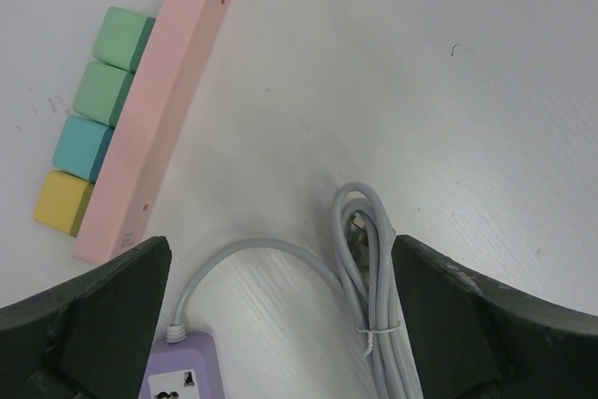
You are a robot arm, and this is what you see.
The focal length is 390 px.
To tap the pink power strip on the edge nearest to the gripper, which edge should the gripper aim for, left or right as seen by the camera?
right

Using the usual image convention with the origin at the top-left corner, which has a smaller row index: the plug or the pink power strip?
the pink power strip

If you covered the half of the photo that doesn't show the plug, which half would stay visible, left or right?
left

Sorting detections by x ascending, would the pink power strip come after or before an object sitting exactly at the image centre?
before

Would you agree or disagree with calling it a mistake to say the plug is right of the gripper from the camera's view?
agree

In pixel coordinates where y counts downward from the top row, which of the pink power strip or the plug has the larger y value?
the plug

